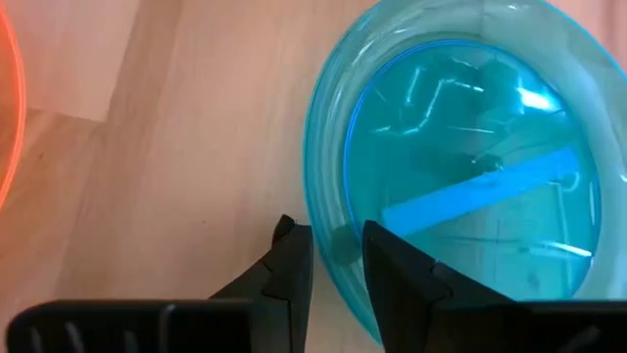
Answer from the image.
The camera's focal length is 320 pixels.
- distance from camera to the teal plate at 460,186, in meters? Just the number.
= 0.123
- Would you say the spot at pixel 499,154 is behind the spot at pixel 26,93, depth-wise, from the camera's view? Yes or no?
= Yes
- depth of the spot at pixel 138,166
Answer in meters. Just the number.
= 0.099
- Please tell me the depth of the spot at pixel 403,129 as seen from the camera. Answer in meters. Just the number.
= 0.122
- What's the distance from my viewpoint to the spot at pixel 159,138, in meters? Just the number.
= 0.102
